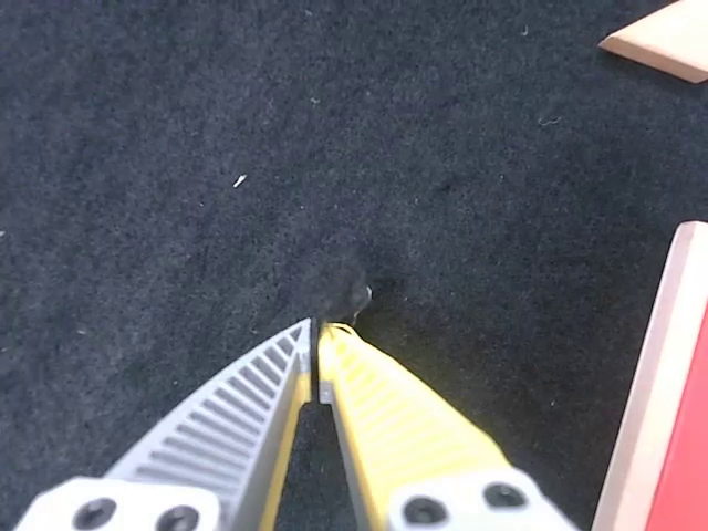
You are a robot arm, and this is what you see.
Input: What's the spatial distance between point (545,34) and the pale wooden triangle at (664,39) in cm? No need to be exact.
Output: 4 cm.
Input: What's the spatial distance between point (49,37) and point (102,505) in cm? No need to be exact.
Output: 13 cm.
Input: What's the spatial distance between point (357,86) and point (582,375) in cm? No need to be exact.
Output: 11 cm.
